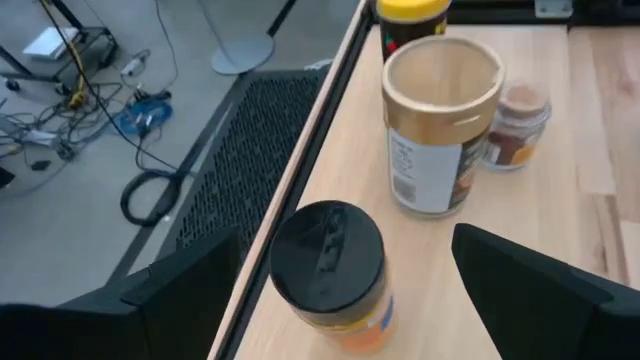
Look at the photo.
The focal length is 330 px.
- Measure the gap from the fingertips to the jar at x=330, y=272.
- It's 0.015 m.
